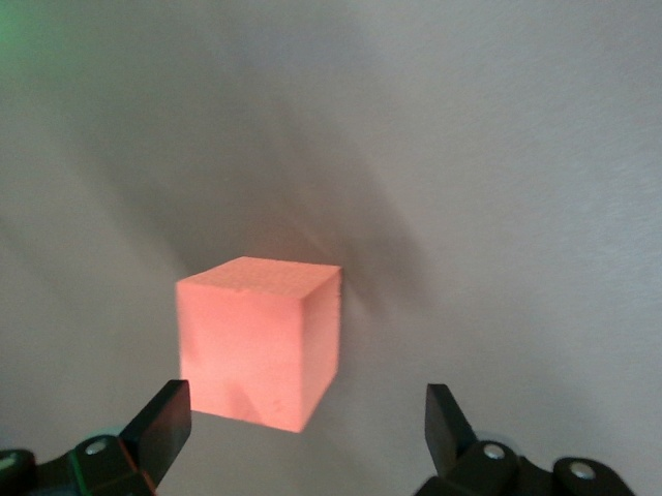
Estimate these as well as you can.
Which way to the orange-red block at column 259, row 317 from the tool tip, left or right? left
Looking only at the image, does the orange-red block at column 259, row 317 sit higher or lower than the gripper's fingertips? higher
